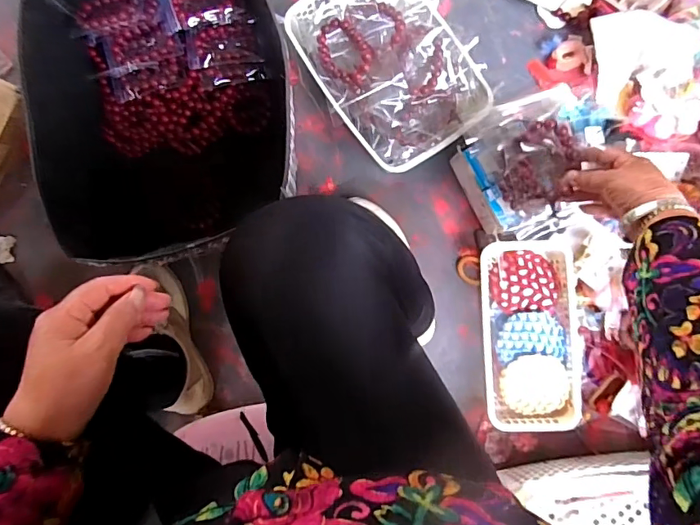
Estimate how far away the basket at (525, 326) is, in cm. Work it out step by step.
Edges: (531, 240), (538, 432)
Physical size ≈ 28.6 cm
Size in the image = √((538 − 531)² + (432 − 240)²) = 192 px
Focal length ≈ 480 px
Depth = focal length × physical size / size in the image = 480 × 28.6 / 192 = 71.5 cm
